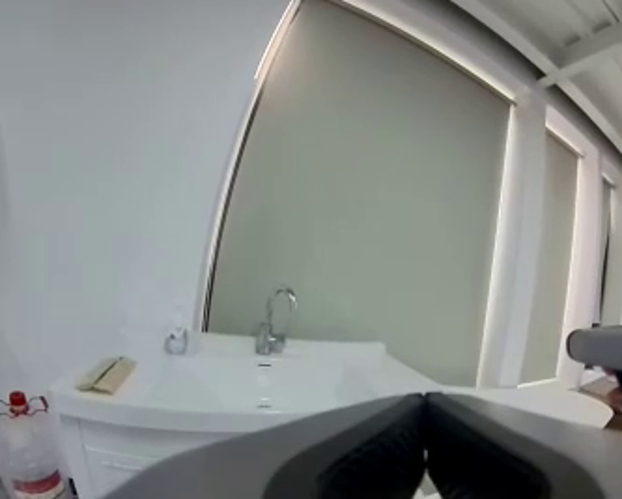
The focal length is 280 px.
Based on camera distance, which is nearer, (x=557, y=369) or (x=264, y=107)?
(x=264, y=107)

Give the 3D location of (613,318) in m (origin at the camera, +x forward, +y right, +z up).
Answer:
(1.656, 2.912, -0.703)

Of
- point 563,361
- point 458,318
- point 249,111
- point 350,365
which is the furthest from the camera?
point 563,361

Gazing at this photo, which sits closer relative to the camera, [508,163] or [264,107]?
[264,107]

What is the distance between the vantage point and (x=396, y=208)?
1.353m

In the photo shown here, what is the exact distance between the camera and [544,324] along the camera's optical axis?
157.2 centimetres

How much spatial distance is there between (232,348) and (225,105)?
0.874m

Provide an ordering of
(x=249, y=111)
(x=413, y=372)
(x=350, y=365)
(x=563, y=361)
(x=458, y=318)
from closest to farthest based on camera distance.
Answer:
1. (x=413, y=372)
2. (x=350, y=365)
3. (x=249, y=111)
4. (x=458, y=318)
5. (x=563, y=361)

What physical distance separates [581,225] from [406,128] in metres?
1.829

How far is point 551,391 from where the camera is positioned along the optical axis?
1.232 m

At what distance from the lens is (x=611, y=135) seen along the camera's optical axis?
140.8 cm

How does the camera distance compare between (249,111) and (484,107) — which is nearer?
(249,111)

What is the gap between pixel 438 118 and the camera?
141.7cm

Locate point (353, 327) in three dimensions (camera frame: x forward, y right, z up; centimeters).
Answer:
(129.5, 18.9, -37.0)

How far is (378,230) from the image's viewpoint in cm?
133.3

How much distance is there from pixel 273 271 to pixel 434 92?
4.349 ft

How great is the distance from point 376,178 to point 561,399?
175.8 centimetres

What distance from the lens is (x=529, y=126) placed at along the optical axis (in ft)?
4.583

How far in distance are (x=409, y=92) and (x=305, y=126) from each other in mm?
635

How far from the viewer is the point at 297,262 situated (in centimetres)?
125.4

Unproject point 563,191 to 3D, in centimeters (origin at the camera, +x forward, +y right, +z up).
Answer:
(164.5, 199.0, 52.3)

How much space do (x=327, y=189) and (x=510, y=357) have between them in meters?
1.443

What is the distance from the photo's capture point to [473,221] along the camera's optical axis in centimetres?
145.5
